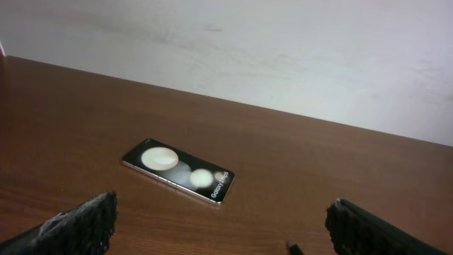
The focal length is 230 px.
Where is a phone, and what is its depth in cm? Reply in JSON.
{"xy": [177, 168], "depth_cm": 35.0}
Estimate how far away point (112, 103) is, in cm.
49.0
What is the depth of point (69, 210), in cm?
25.9
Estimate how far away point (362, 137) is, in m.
0.601
